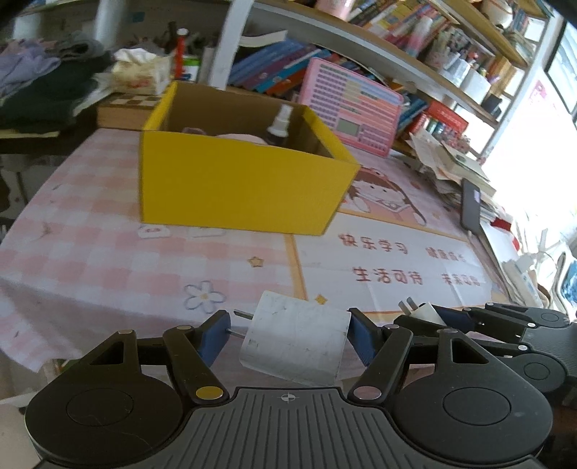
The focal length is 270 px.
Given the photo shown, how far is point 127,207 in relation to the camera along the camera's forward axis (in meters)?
0.290

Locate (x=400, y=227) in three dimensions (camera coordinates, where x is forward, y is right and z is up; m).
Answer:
(0.484, 0.213, 0.041)

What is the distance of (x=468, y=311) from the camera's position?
18.5 cm

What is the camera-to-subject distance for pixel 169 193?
26.4cm

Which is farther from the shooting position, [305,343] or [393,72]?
[393,72]

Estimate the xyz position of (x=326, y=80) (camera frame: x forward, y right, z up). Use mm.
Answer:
(628, 101, 460)

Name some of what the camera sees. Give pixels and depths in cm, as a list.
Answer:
- spray bottle [279,124]: 39.3 cm
- large white plug adapter [296,341]: 12.5 cm
- dark phone [471,209]: 61.7 cm
- yellow cardboard box [237,188]: 28.2 cm

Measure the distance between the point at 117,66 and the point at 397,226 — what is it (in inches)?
25.82

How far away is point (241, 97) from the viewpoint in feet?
1.278

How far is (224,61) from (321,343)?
0.680m

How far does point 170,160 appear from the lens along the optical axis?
0.235 meters

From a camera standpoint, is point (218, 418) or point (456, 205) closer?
point (218, 418)

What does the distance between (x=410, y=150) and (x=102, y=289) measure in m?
0.933

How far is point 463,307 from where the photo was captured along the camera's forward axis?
0.387 meters

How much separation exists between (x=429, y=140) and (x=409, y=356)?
93.4 cm

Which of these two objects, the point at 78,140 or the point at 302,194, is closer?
the point at 302,194

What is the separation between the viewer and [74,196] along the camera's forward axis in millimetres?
268

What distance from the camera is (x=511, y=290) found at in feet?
1.582
